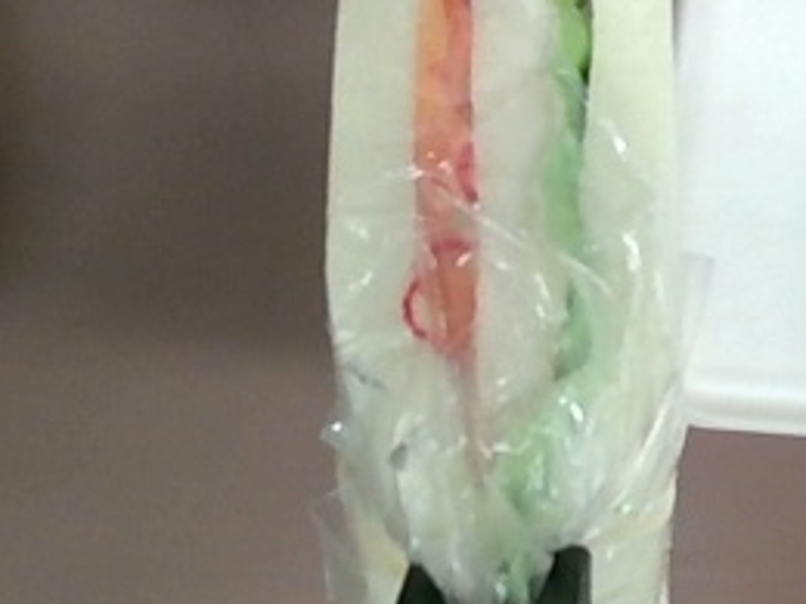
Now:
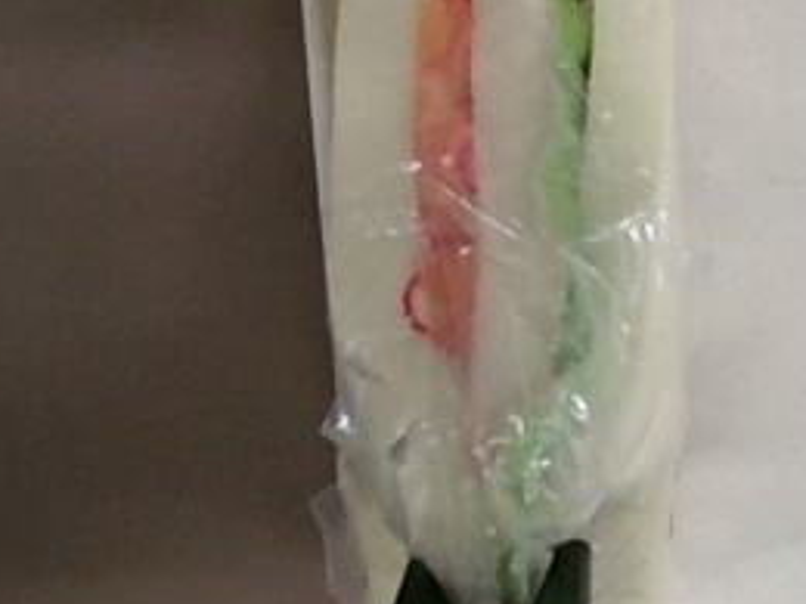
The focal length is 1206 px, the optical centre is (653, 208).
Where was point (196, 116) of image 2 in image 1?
hidden
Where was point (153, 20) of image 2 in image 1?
out of view
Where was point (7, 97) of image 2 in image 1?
out of view
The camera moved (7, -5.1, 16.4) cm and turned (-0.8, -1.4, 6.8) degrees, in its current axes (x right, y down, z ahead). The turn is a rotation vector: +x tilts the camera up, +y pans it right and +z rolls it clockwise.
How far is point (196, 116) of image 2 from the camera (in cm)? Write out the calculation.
Match in image 1: hidden, so can't triangulate
Estimated depth ≈ 22.3 cm
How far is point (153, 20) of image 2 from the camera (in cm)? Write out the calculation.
Match in image 1: out of view, so can't triangulate
Estimated depth ≈ 21.6 cm
